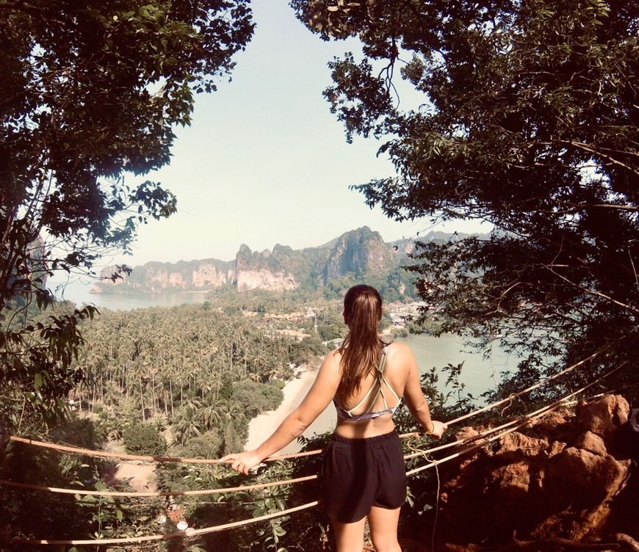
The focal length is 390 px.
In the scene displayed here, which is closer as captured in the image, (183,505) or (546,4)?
(546,4)

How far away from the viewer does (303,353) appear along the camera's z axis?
48.2 metres

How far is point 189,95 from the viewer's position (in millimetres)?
2438

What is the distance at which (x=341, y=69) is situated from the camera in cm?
498

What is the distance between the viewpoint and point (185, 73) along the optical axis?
2.53m

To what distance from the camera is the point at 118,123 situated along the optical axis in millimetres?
2301

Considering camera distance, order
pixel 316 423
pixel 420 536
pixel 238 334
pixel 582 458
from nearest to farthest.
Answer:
pixel 582 458 → pixel 420 536 → pixel 316 423 → pixel 238 334

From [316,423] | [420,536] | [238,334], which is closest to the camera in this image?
[420,536]

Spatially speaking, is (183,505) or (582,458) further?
(183,505)

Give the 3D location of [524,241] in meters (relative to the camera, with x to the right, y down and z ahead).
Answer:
(2.32, -0.39, 4.47)

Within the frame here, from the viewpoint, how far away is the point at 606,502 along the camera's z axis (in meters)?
2.12

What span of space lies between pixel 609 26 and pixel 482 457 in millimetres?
4042

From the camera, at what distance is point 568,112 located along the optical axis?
2.98 metres

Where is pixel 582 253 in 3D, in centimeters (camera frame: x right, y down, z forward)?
(300, -25, 448)

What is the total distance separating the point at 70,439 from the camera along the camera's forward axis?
1350 cm

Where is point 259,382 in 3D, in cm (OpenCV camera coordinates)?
(-601, 1072, 3953)

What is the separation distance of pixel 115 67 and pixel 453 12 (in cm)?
366

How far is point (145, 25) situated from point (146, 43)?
8cm

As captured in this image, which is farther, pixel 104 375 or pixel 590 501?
pixel 104 375

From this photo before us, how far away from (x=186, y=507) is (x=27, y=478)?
4.12 metres

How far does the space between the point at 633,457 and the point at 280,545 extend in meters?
2.26

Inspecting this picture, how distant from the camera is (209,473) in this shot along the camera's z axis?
3.52m

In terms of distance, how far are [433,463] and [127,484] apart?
4.58 metres
